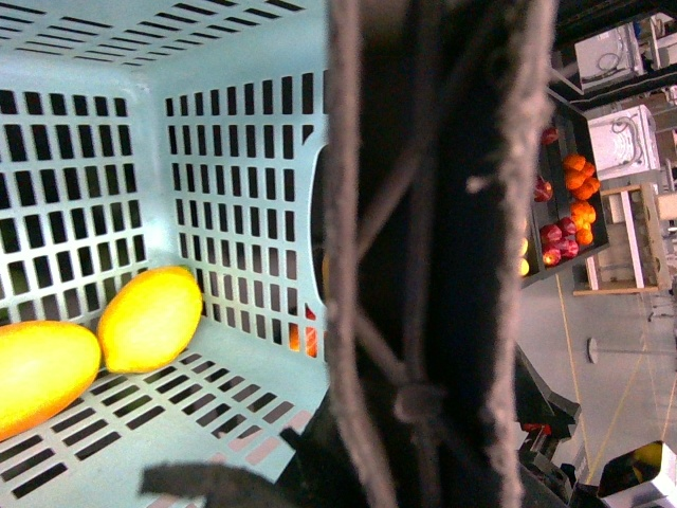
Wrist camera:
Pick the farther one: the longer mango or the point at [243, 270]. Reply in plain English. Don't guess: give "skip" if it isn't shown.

I think the point at [243, 270].

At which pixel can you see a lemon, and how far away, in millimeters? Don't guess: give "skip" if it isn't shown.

[151, 319], 287 millimeters

